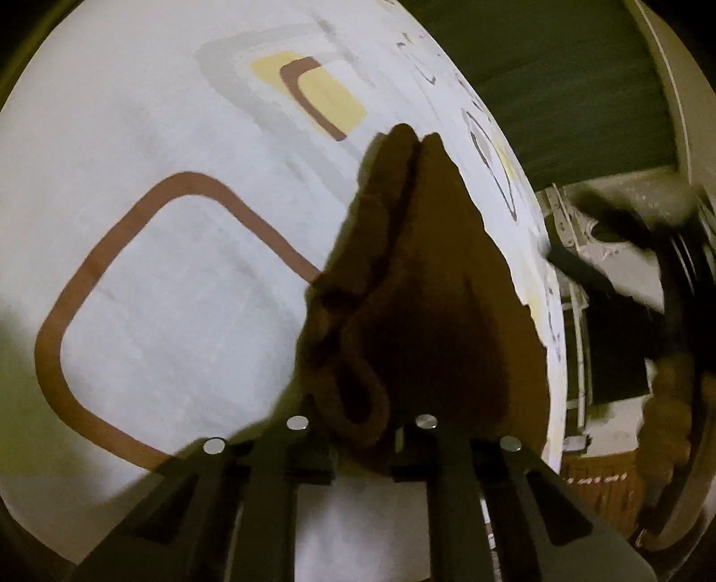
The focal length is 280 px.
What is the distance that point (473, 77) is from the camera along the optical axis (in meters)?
1.613

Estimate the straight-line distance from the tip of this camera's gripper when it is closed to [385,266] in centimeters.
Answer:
5.5

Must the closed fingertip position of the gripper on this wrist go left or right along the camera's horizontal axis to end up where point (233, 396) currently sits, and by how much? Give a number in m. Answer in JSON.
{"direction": "left", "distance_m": 0.044}

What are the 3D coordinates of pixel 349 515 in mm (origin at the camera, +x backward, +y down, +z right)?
(-100, 98, -5)

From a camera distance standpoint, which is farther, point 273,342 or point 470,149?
point 470,149

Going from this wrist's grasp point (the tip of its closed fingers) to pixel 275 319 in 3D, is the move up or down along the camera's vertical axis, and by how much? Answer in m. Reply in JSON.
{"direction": "up", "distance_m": 0.028}

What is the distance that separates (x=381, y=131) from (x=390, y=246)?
0.397 feet

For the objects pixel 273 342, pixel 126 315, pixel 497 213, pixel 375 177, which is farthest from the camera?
pixel 497 213

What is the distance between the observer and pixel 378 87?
0.726 feet

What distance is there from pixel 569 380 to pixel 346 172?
2.052 meters

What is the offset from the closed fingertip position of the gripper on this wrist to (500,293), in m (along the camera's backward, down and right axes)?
(-0.124, -0.043, 0.141)

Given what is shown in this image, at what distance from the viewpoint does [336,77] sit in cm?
17.6

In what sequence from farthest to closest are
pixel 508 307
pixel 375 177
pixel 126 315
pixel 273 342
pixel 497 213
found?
pixel 497 213
pixel 508 307
pixel 375 177
pixel 273 342
pixel 126 315

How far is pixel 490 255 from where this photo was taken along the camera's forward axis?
262mm

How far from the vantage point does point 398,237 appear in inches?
5.95

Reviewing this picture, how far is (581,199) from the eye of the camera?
2138 millimetres

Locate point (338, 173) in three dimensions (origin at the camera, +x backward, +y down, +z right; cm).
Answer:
(-14.9, -7.5, -1.3)

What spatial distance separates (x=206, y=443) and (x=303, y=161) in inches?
5.32

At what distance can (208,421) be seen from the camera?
0.077 m

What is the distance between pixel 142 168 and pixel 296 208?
7.3 centimetres

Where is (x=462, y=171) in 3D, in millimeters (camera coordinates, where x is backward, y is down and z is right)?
(-312, -168, 131)

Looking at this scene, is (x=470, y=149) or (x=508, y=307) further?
(x=470, y=149)

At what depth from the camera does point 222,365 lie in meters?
0.086

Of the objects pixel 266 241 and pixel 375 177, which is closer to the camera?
pixel 266 241

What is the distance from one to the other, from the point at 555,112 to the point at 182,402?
2.968 metres

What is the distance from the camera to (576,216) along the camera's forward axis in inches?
83.34

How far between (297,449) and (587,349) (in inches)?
85.54
